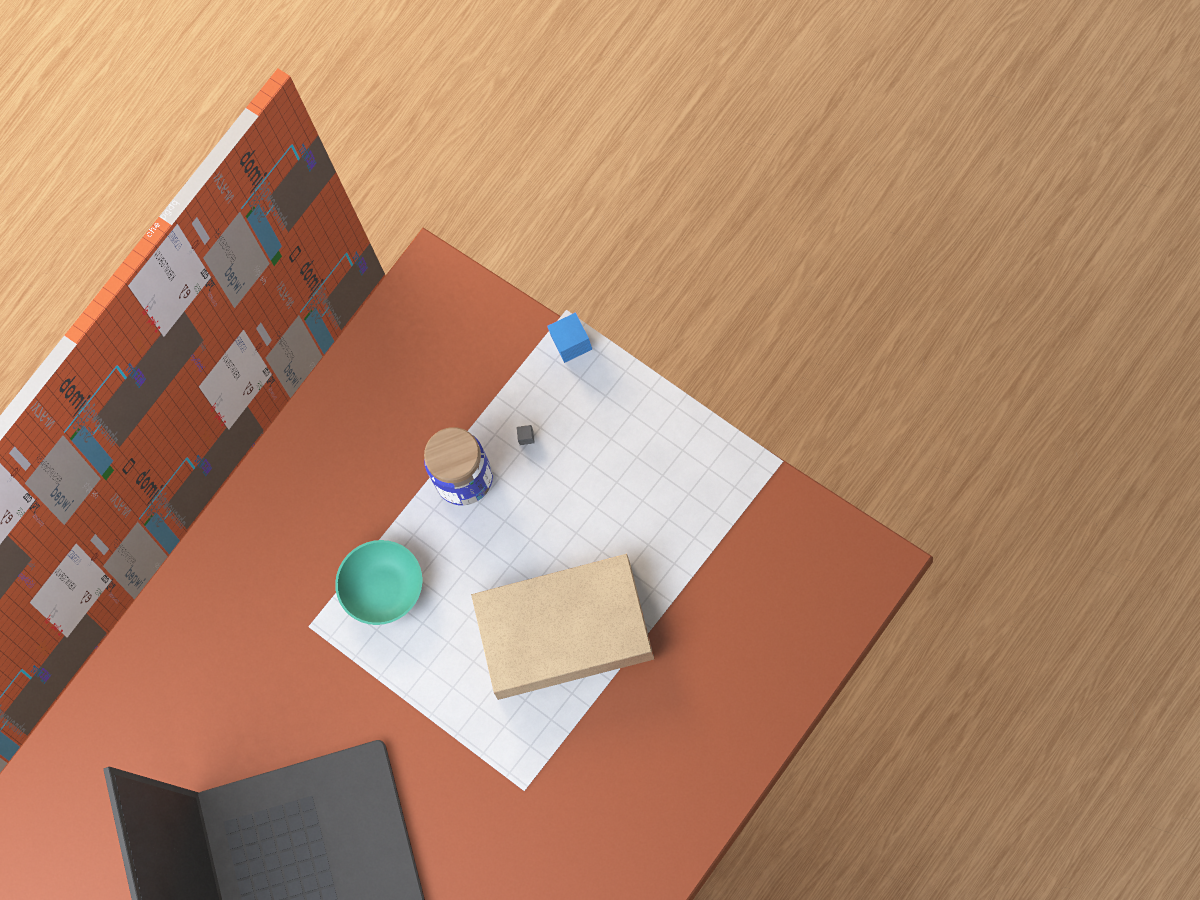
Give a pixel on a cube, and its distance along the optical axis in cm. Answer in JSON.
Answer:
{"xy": [525, 435], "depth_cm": 370.0}

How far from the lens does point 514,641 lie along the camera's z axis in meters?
3.60

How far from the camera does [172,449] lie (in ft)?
13.03

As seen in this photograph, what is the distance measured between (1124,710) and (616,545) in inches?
39.42

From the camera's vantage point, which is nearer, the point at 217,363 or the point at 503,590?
the point at 503,590

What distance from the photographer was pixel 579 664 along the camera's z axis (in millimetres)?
3580

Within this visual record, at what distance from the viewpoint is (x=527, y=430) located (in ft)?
12.15

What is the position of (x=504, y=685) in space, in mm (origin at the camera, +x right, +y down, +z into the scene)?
(-114, 281, 3582)

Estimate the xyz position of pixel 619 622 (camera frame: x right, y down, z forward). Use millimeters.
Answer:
(23, 206, 3591)

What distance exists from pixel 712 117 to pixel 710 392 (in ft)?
1.49

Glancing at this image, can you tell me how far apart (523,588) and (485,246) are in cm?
113.4

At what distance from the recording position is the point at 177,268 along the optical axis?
12.083ft

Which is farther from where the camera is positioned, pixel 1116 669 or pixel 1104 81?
pixel 1104 81

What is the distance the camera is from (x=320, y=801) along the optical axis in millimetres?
3588

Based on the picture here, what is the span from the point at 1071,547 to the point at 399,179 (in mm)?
1193

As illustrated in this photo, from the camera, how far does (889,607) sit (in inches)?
141.66

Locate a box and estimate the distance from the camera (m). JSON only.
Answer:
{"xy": [562, 627], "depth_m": 3.597}

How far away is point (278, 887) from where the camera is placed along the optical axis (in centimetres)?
355.9

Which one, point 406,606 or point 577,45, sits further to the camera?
point 577,45
